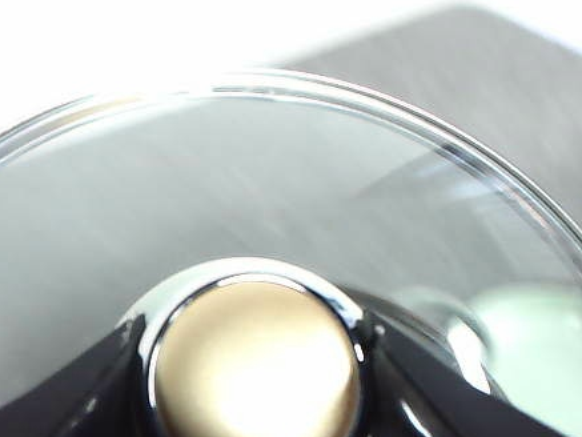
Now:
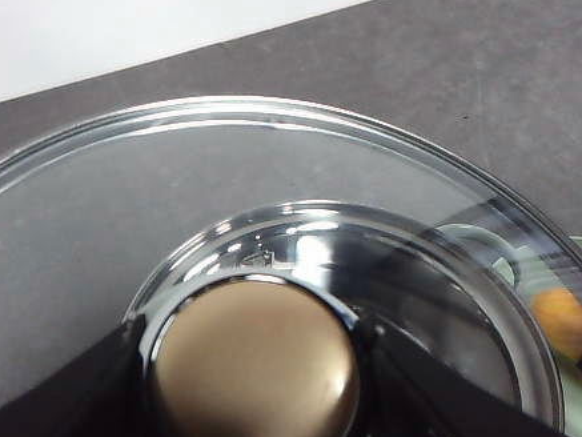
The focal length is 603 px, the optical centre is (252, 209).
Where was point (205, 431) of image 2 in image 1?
moved
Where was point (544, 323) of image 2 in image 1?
out of view
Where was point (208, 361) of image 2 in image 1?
moved
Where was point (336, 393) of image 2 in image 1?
moved
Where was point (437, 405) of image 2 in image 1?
on the gripper
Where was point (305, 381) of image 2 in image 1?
moved
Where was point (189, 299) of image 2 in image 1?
moved
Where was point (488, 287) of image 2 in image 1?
hidden
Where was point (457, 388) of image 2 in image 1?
on the gripper
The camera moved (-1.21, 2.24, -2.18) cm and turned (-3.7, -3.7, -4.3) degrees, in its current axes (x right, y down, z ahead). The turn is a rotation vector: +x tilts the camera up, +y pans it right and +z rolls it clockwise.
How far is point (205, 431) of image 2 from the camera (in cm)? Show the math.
Same point in image 1: it moved, so can't triangulate
Estimated depth ≈ 10.1 cm
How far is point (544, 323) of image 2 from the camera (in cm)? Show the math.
Same point in image 1: out of view, so can't triangulate
Estimated depth ≈ 19.8 cm
